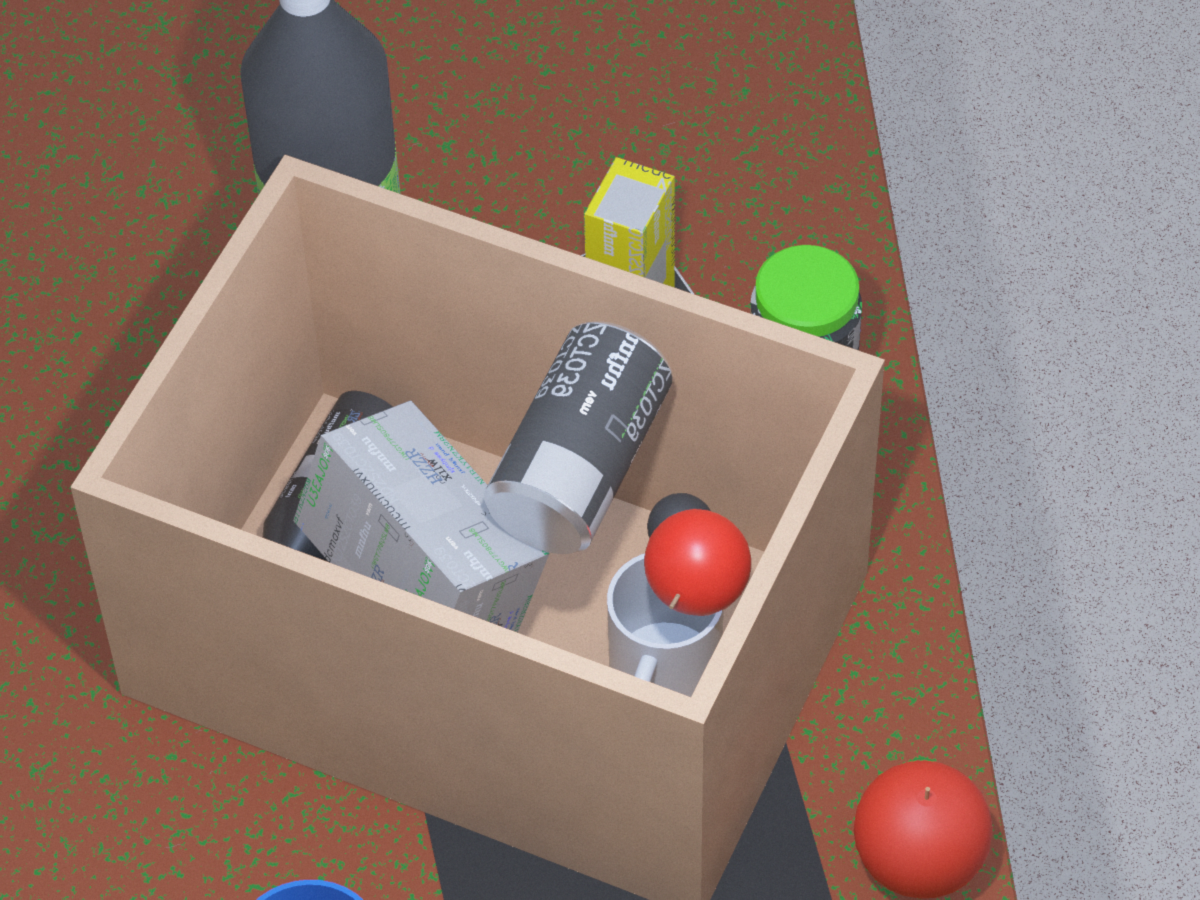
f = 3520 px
Input: Tell me the distance between the camera and the box seen at column 415, row 518. In cm, please. Digits only.
Output: 199
Input: Between the point at column 735, row 543 and the can seen at column 578, row 437, what's the distance? In cm, please. Digits only.
Output: 12
Input: Please compare the point at column 988, row 117 and the point at column 793, row 251 and say which is nearer to the camera.
Output: point at column 793, row 251
Input: distance camera the point at column 266, row 670
In cm, please. Digits only.
Output: 202
Input: Distance of the can seen at column 578, row 437 from the lens? In cm, please. Digits only.
Output: 196
Input: Estimate how far the box seen at column 415, row 518 lies from the point at column 988, row 117 in the physical scene. In cm, please. Digits only.
Output: 161
Input: For the log: distance between the point at column 266, row 670 and the point at column 628, row 95? In cm, please. Digits only.
Output: 57
